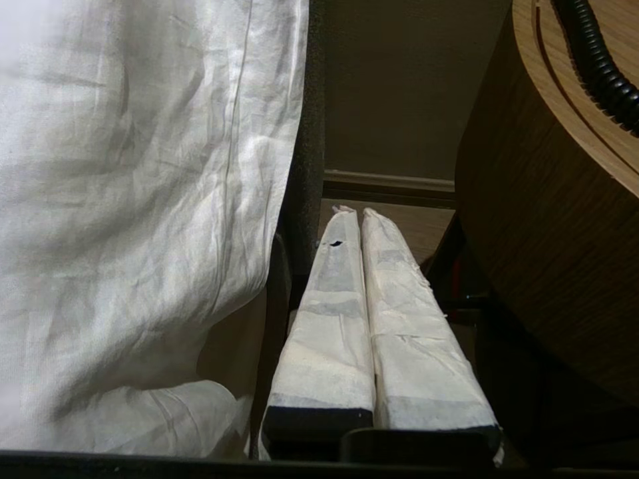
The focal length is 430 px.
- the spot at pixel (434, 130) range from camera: 75.2 cm
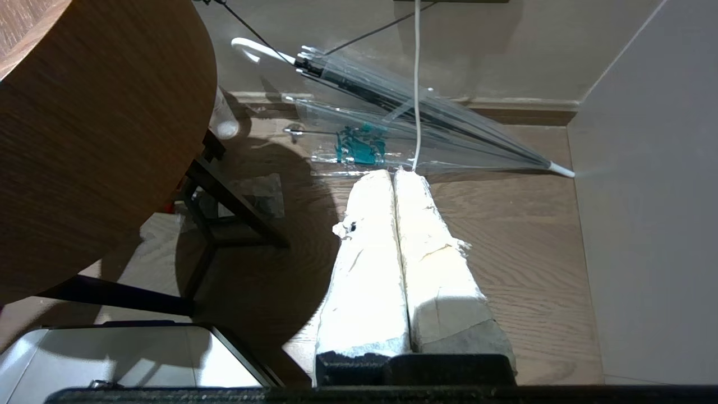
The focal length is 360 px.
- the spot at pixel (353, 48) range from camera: 64.3 cm
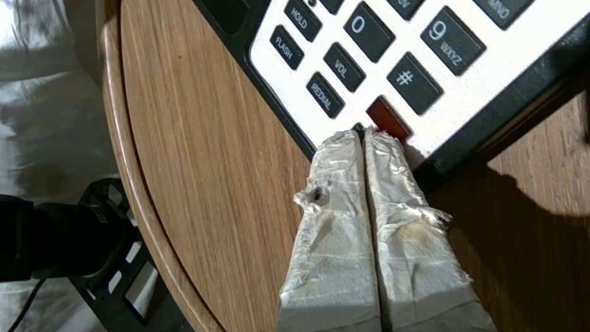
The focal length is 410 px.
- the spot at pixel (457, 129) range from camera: 10.4 cm
